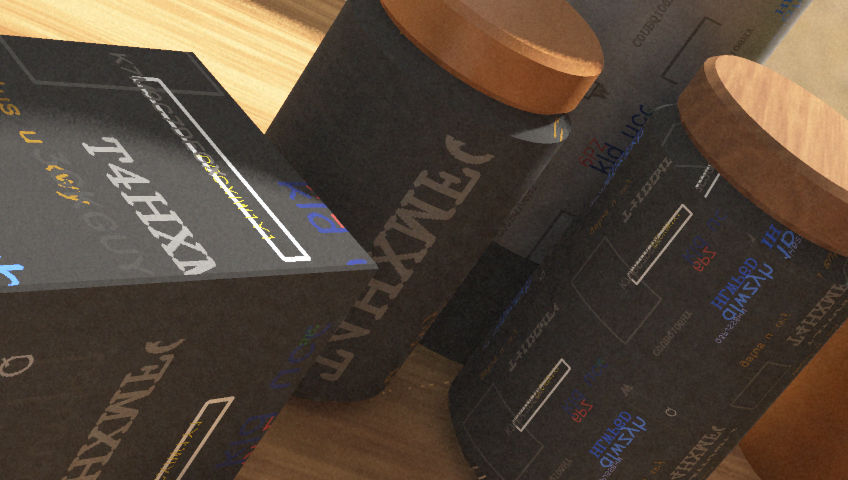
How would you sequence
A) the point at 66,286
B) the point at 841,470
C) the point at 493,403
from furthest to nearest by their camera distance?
the point at 841,470
the point at 493,403
the point at 66,286

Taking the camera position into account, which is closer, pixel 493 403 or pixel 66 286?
pixel 66 286

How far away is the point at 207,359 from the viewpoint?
0.31 meters

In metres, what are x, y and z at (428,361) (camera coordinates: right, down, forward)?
(0.001, 0.035, 0.453)

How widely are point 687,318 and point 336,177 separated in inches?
3.54

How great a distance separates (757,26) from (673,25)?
0.02 metres

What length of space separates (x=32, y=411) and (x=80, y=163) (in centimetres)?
4.7

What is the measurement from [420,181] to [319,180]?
2.5cm

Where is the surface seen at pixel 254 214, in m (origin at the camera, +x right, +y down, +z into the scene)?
(-0.034, -0.005, 0.317)

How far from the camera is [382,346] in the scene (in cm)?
39.3

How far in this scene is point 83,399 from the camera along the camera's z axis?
0.960ft

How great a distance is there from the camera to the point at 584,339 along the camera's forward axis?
1.283 ft

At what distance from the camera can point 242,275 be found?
0.976 feet

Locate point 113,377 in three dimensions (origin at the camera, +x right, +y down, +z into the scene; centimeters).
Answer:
(-5.7, 2.5, 29.4)

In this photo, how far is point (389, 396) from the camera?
427mm

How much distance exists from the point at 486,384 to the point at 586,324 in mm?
37

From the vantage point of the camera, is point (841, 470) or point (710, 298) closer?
point (710, 298)

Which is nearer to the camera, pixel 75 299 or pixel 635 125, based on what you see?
pixel 75 299

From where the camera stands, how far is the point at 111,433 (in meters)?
0.31

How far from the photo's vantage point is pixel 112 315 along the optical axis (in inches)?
10.98

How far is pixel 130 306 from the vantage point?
0.28m

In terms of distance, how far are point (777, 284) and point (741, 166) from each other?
2.9 cm

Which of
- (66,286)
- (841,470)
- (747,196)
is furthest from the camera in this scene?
(841,470)
